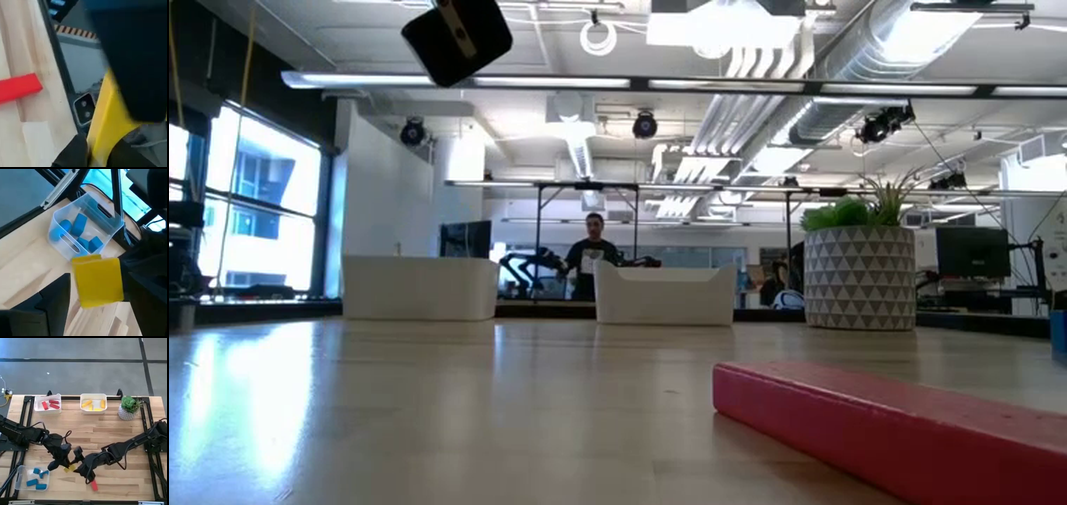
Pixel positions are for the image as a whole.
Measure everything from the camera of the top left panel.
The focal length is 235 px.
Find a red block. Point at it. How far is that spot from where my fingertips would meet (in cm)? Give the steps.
Where the fingertips would meet: at (96, 147), depth ≈ 11.0 cm
Red block: at (9, 89), depth ≈ 32.2 cm
Forward = object depth - fingertip depth = 32.2 - 11.0 = 21.2 cm
Right of the fingertips ≈ -9.9 cm
Down from the fingertips ≈ -4.2 cm
Total distance = sqrt(forward^2 + right^2 + down^2) = sqrt(21.2^2 + (-9.9)^2 + (-4.2)^2) = 23.8 cm
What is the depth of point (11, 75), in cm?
35.2
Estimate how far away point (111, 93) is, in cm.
8.3
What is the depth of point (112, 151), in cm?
9.0
